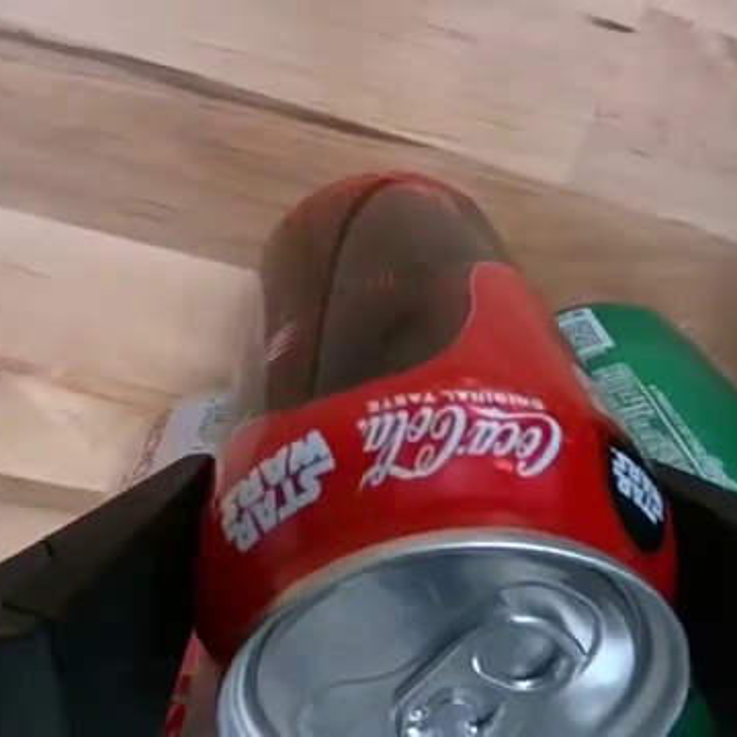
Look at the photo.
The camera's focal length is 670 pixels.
(1) If this scene were split into depth-ordered layers for compositing, would the layer for the red Coca-Cola can near [437, 553] sit above the layer for the green can near [699, 418]?
Solution: yes
(2) From the camera's view, can you rule out the green can near [699, 418] being to the right of the red Coca-Cola can near [437, 553]?
Solution: no
(3) For which would a laser rangefinder at the camera measure a shorter light flight time: the green can near [699, 418] or the red Coca-Cola can near [437, 553]?
Solution: the red Coca-Cola can
(4) When the red Coca-Cola can near [437, 553] and the green can near [699, 418] are slid together sideways, which edge of the red Coca-Cola can near [437, 553] makes contact, right or left?
Solution: right
